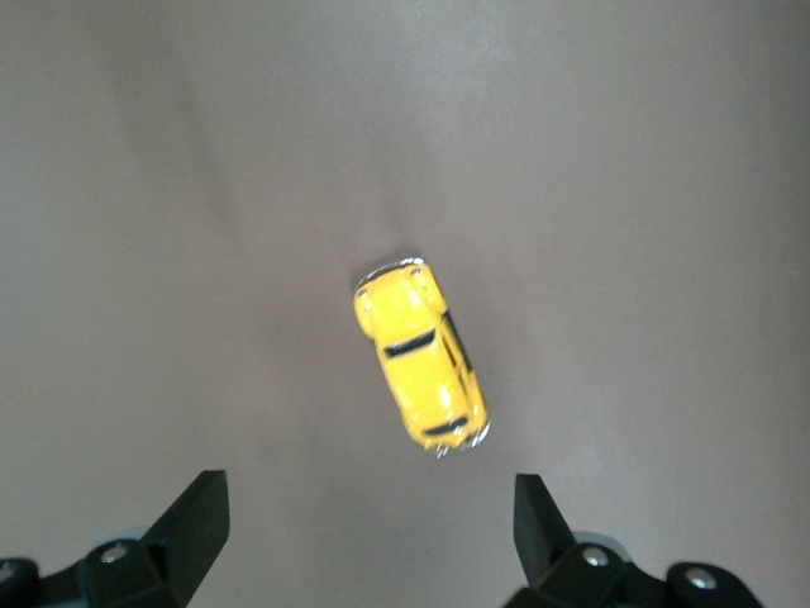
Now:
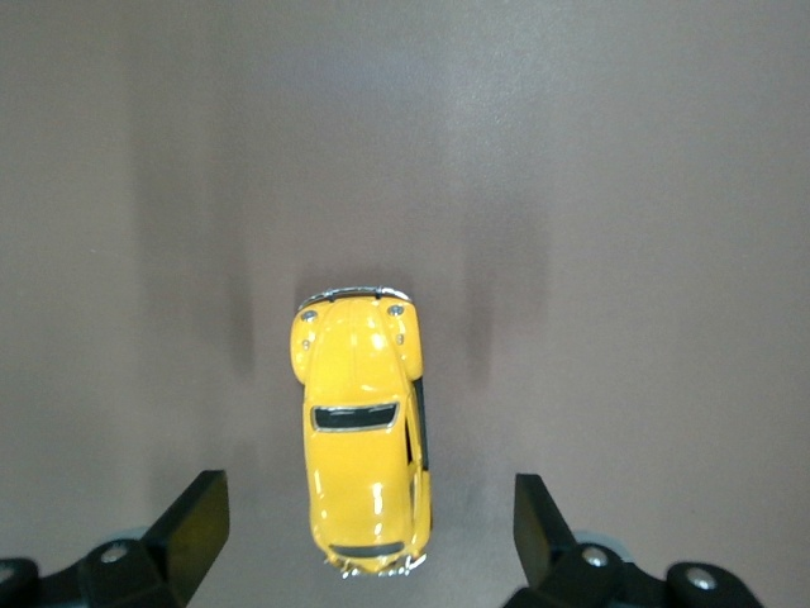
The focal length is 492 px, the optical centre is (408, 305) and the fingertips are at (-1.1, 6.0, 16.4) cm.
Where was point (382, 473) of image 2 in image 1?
[438, 375]
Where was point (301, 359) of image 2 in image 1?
[366, 322]
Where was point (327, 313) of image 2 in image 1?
[373, 288]
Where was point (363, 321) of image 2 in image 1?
[397, 285]
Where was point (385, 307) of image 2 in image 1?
[408, 272]
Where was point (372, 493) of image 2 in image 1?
[438, 391]
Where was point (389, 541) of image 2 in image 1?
[457, 417]
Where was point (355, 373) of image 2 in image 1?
[402, 318]
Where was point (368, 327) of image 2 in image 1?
[402, 288]
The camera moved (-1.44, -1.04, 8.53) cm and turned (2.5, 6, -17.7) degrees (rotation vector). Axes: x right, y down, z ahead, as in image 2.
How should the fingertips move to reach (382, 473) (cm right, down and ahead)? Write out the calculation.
Match in image 1: (438, 375)
Lens distortion: small
With the camera's turn undone = (438, 375) rotated by (-2.5, -6, 17.7) degrees = (361, 395)
Shift in y = 395 - 473 = -78 px
Pixels from centre = 395 - 305 = 90 px
Depth = (focal length × move down - pixels from centre × move ahead) / shift = (492 × (-1.04) - 90 × 8.53) / (-78) = (-511.68 - 767.7) / (-78) = -1279.38 / (-78) = 16.4 cm
Right of the camera = (x - centre x) × depth / focal length = (382 - 408) × 16.4 / 492 = -0.9 cm
Down from the camera = (y - centre y) × depth / focal length = (473 - 305) × 16.4 / 492 = 5.6 cm
From the fingertips = (right, down, depth) - fingertips = (-0.9, 5.6, 16.4) - (-1.1, 6.0, 16.4) = (0.2, -0.4, 0.0) cm
Between the fingers? yes
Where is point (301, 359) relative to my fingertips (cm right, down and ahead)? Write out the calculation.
Match in image 1: (366, 322)
Lens distortion: small
With the camera's turn undone = (366, 322) rotated by (-2.5, -6, 17.7) degrees = (308, 322)
Shift in y = 322 - 359 = -37 px
Pixels from centre = 322 - 305 = 17 px
Depth = (focal length × move down - pixels from centre × move ahead) / shift = (492 × (-1.04) - 17 × 8.53) / (-37) = (-511.68 - 145.01) / (-37) = -656.69 / (-37) = 17.7 cm
Right of the camera = (x - centre x) × depth / focal length = (301 - 408) × 17.7 / 492 = -3.8 cm
Down from the camera = (y - centre y) × depth / focal length = (359 - 305) × 17.7 / 492 = 1.9 cm
From the fingertips = (right, down, depth) - fingertips = (-3.8, 1.9, 17.7) - (-1.1, 6.0, 16.4) = (-2.7, -4.1, 1.3) cm
Between the fingers? no
